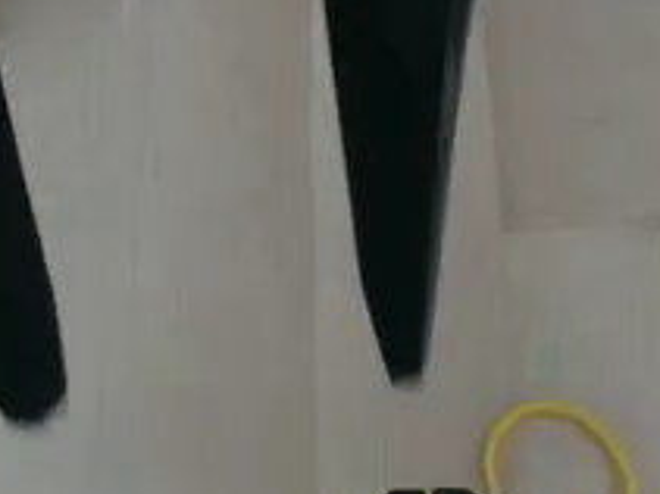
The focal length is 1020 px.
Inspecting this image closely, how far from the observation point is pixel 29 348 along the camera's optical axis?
14.1 centimetres

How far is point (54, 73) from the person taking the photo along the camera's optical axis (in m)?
0.30

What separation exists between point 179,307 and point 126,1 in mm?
101

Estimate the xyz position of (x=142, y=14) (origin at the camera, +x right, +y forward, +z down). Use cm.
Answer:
(-5.4, 30.1, -6.6)

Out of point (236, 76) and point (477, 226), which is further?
point (236, 76)

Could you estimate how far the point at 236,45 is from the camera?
11.41 inches

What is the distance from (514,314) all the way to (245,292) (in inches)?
2.62

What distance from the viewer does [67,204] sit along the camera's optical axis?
27.6 cm

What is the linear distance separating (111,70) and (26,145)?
3.2 centimetres

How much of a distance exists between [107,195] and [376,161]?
0.578ft

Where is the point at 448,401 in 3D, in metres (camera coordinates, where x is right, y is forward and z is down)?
(0.027, 0.232, 0.036)

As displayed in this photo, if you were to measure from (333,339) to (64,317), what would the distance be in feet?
0.23

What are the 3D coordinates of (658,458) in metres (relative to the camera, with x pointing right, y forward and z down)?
(0.072, 0.218, 0.046)

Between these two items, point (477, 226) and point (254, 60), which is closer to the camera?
point (477, 226)

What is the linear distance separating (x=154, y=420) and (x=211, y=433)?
0.01 m

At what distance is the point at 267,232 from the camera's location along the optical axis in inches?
10.27

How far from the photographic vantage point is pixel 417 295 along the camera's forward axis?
118 millimetres

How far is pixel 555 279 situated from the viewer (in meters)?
0.24

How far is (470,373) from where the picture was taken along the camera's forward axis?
0.769 feet

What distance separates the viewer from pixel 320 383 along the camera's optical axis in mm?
240
